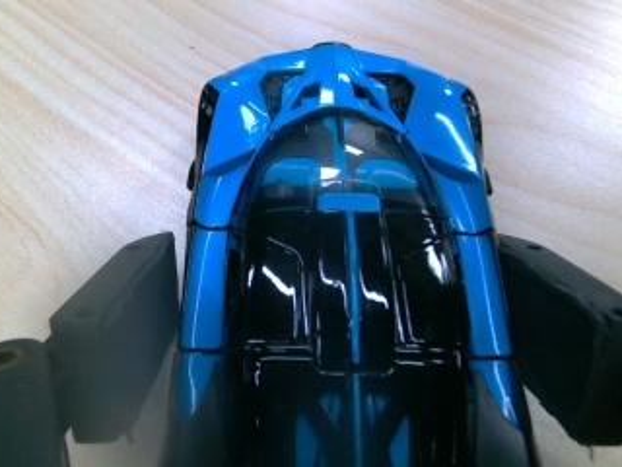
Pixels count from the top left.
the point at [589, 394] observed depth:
6.4 cm
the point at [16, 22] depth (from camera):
14.0 cm
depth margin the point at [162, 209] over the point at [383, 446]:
4.9 cm
